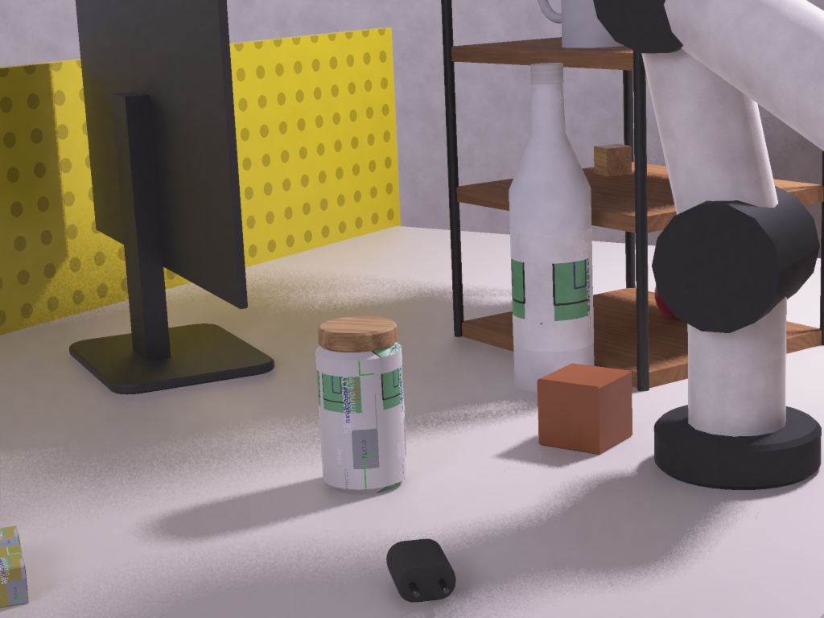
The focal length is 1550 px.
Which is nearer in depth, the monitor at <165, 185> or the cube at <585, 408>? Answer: cube
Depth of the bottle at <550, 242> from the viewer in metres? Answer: 1.41
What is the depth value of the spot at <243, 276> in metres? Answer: 1.37
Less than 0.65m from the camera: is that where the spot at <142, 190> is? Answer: Nope.
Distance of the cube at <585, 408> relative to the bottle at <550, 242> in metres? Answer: 0.21
